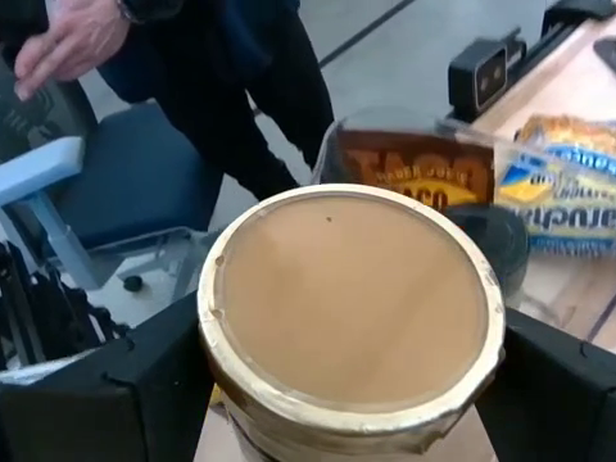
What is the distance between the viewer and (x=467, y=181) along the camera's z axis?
207mm

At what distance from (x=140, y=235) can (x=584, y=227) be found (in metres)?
0.868

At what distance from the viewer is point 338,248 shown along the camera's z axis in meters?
0.090

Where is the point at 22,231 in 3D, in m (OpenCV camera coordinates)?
(-0.631, 0.001, 0.903)

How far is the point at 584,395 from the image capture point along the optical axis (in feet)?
0.201

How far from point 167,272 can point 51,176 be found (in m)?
0.905

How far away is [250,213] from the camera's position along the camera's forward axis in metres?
0.095

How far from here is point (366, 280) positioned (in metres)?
0.085

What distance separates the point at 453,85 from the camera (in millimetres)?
364

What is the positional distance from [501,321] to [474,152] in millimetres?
136

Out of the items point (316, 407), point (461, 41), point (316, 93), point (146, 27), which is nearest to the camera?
point (316, 407)

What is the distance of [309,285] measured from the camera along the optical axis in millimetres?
84

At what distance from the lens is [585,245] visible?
0.804ft

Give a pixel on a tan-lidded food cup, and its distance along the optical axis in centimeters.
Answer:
(348,308), 8.1 centimeters

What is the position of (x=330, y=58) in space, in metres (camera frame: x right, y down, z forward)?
(0.117, -0.903, 2.185)

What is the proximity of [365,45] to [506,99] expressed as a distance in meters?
1.974

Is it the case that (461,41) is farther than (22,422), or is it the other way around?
(461,41)

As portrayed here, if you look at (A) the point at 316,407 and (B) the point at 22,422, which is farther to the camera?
(A) the point at 316,407
